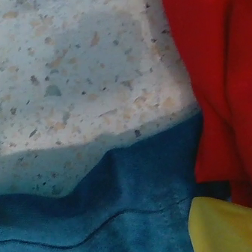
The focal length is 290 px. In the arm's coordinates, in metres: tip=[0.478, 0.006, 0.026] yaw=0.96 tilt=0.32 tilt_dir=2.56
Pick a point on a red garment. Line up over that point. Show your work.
Red garment: at (244, 55)
Where the gripper would land: (92, 199)
Gap right in the image ≈ 0.038 m
Gap up in the image ≈ 0.049 m
Image right, in the arm's axes = (cos(yaw), sin(yaw)) = (cos(0.96), sin(0.96)) = (0.574, 0.819)
Image up, in the arm's axes = (-sin(yaw), cos(yaw)) = (-0.819, 0.574)
Move = gap right × image right + gap up × image up = 0.038 × (0.574, 0.819) + 0.049 × (-0.819, 0.574) = (-0.018, 0.059) m
Goal = tip + move = (0.478, 0.006) + (-0.018, 0.059) = (0.460, 0.065) m
Length of the move = √((-0.018)² + 0.059²) = 0.062 m
Lined up already (within 0.02 m)? 0.062 ≥ 0.02, so no
